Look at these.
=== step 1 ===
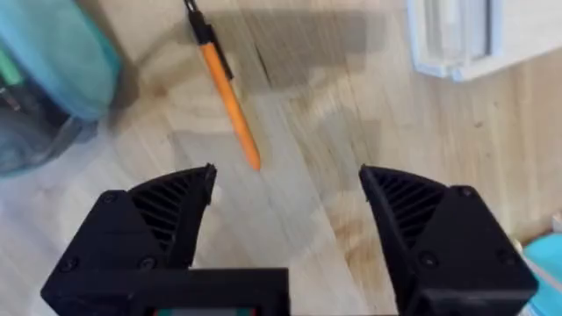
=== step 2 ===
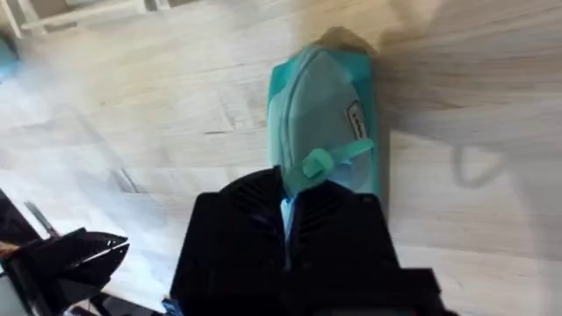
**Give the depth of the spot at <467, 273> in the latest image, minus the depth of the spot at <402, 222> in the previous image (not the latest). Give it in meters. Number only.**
0.166

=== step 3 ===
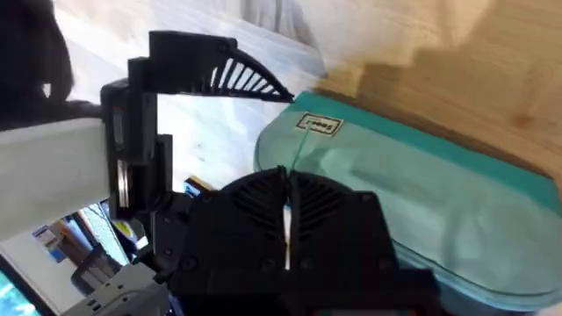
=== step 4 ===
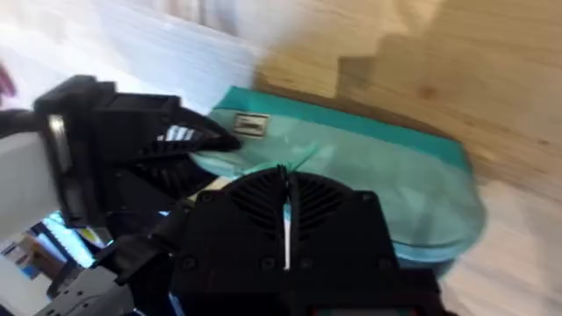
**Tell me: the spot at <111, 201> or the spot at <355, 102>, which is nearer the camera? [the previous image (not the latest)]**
spot at <111, 201>

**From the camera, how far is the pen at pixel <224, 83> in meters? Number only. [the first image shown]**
0.255

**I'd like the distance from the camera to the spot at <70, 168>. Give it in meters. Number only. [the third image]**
0.202

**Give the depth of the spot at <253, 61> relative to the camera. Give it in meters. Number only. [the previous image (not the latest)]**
0.227

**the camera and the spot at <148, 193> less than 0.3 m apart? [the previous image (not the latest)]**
Yes.

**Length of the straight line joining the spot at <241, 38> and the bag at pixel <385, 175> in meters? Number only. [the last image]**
0.166

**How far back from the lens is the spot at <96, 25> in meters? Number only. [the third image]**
0.439

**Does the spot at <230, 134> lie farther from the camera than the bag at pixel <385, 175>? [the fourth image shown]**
Yes.

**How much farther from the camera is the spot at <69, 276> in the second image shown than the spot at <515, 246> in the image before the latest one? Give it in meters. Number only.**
0.223

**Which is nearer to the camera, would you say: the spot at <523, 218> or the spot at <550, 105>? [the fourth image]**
spot at <550, 105>

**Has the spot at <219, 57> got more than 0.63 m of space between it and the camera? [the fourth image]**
No.

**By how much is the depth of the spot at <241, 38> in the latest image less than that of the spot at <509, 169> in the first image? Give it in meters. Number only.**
0.067

